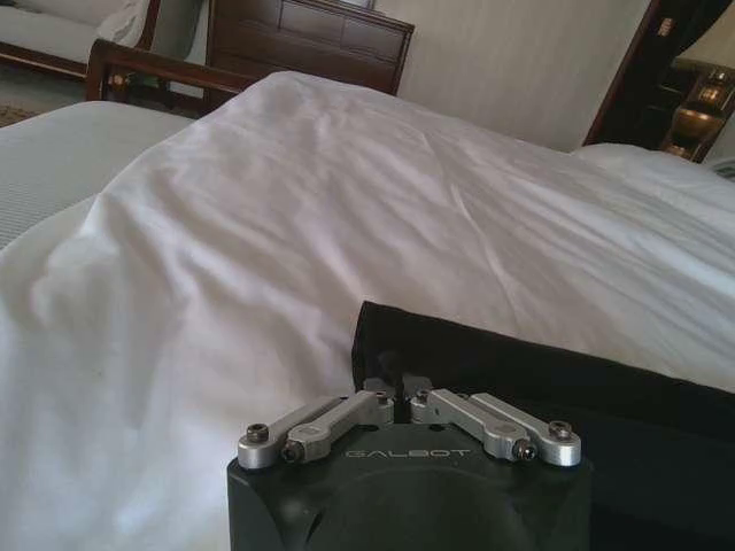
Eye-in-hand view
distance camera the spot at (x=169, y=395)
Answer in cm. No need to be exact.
About 23 centimetres
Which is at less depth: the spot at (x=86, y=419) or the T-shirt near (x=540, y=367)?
The spot at (x=86, y=419)
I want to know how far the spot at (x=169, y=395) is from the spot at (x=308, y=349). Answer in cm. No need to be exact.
About 8 centimetres
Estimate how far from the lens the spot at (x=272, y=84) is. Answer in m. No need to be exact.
About 1.15 metres
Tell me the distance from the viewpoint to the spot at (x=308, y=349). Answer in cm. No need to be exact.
About 28 centimetres
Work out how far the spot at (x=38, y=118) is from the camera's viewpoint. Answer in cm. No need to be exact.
About 104 centimetres
